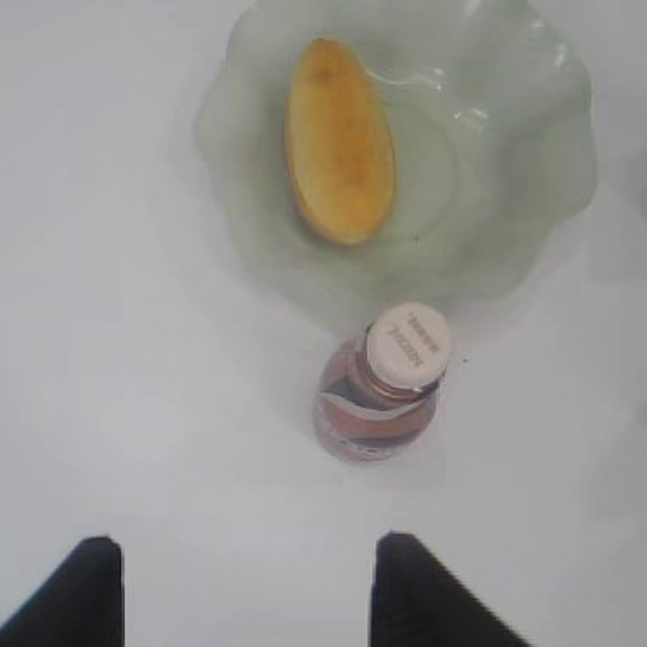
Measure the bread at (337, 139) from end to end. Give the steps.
Physical span ≈ 11.8 cm
Edge pixels: (323, 38), (352, 243)
Span in pixels = √((352 - 323)² + (243 - 38)²) = 207 px
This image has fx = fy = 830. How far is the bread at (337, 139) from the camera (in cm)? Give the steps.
Depth = focal length × physical span / span in pixels = 830 × 11.8 / 207 = 47.3 cm
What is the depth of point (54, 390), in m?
0.484
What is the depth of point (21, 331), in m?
0.493
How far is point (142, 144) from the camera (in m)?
0.517
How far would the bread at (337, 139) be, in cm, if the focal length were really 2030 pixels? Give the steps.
Depth = focal length × physical span / span in pixels = 2030 × 11.8 / 207 = 115.7 cm
